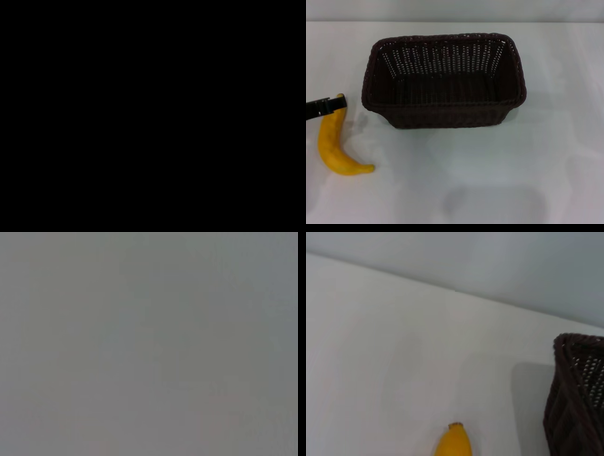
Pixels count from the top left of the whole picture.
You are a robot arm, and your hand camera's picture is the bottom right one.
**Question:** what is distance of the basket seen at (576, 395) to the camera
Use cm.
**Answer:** 23.9 centimetres

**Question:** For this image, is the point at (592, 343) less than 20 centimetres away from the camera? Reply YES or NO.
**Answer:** NO

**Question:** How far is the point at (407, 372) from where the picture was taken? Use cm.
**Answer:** 33.9 centimetres

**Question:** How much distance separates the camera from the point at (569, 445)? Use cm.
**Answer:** 26.1 centimetres

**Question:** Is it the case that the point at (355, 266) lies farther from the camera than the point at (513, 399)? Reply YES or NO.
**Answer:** YES

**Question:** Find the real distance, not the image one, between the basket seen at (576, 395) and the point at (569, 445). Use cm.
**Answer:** 5.4 centimetres

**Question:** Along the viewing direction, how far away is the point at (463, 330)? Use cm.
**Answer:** 41.7 centimetres

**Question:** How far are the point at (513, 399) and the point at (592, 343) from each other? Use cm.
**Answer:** 11.2 centimetres

